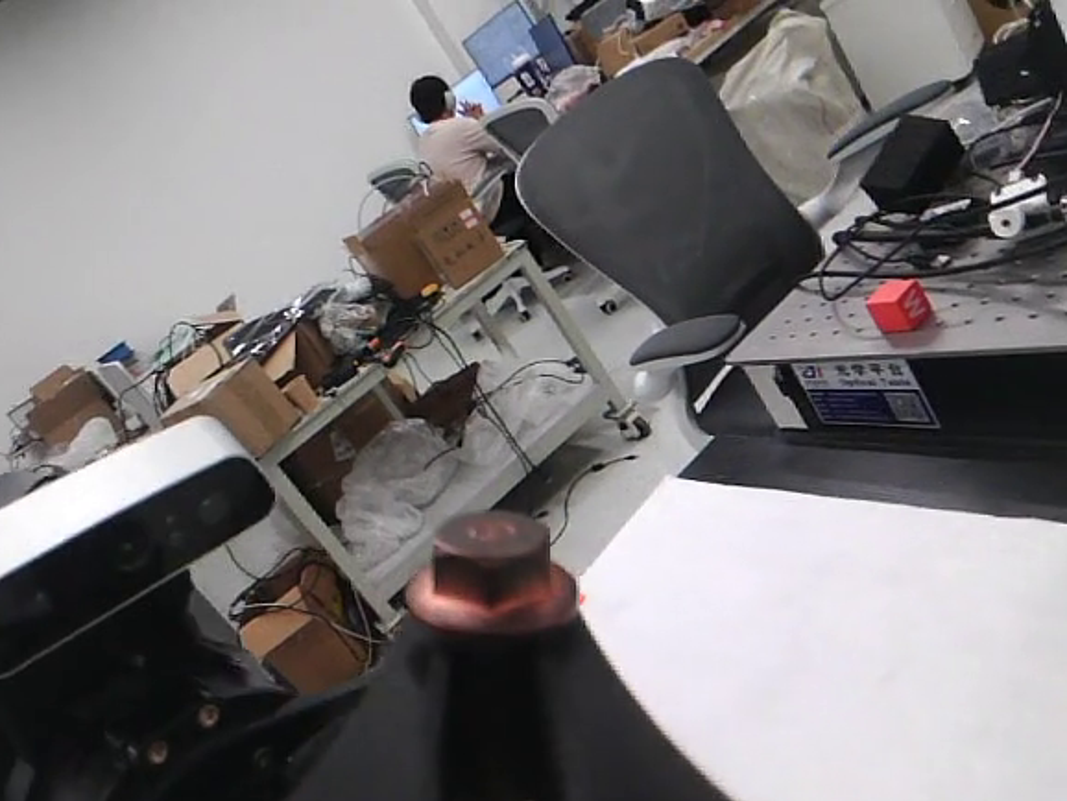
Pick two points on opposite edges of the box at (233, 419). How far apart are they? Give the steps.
Physical span ≈ 22.5 cm
Opposite edges: (202, 384), (262, 452)
Apparent span = √((262 - 202)² + (452 - 384)²) = 91 px
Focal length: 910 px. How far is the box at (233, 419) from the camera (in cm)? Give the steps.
Depth = focal length · physical span / apparent span = 910 · 22.5 / 91 = 225.0 cm
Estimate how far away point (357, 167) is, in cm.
386.9
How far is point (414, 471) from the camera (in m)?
2.838
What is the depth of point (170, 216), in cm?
352.9
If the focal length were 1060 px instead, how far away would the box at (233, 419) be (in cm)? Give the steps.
Depth = focal length · physical span / apparent span = 1060 · 22.5 / 91 = 262.1 cm
